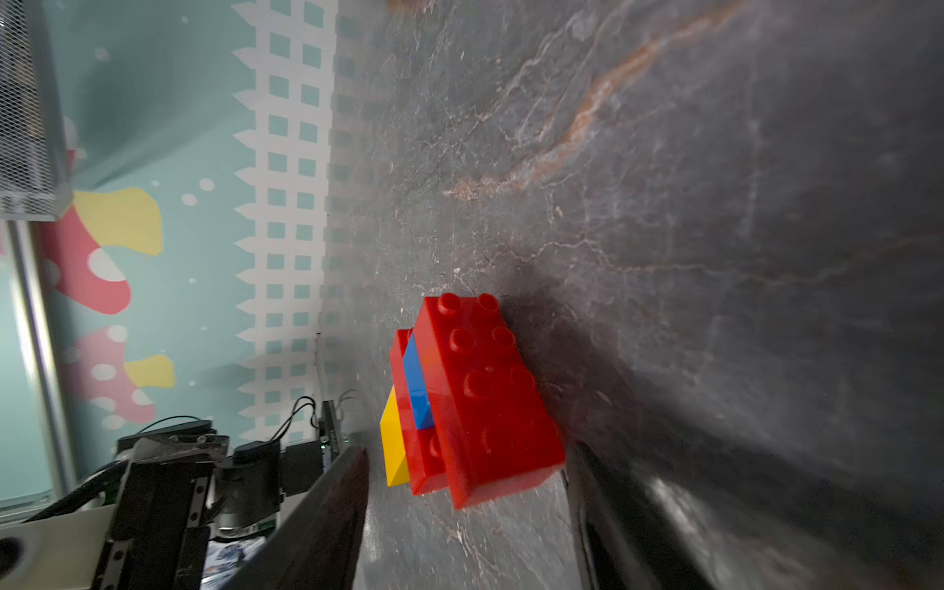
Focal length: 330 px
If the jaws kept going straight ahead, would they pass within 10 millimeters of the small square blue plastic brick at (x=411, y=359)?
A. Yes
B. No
B
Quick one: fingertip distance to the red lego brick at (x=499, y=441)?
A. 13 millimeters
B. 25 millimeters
A
